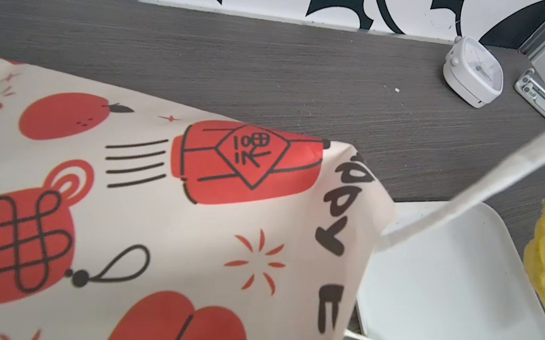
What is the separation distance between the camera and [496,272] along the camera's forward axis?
1.112 ft

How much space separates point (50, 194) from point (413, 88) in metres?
0.437

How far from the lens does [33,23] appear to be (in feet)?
1.174

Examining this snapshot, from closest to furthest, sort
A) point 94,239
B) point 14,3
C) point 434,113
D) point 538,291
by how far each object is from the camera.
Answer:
point 94,239, point 538,291, point 14,3, point 434,113

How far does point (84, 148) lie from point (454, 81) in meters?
0.475

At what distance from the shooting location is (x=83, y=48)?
0.358 meters

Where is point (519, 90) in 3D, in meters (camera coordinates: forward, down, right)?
(0.537, -0.134, 0.443)

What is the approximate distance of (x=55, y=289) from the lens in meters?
0.187

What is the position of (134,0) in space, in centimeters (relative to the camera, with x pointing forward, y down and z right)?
(41.2, -18.0, -15.1)

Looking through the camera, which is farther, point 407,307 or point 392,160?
point 392,160

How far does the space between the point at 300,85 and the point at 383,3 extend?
227 mm

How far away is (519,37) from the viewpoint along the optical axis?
0.635 metres

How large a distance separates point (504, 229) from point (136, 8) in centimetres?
48.7

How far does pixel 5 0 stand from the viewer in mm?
362

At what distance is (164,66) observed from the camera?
0.372m

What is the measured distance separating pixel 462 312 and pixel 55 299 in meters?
0.329

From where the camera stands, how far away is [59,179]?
0.693ft

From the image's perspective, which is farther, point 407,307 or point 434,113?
point 434,113

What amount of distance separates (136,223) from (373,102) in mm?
330

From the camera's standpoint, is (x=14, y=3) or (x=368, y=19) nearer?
(x=14, y=3)

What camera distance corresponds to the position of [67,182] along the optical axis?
0.210 meters

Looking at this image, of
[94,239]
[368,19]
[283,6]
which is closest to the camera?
[94,239]

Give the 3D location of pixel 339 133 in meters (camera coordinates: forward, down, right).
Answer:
(0.387, -0.041, 0.082)
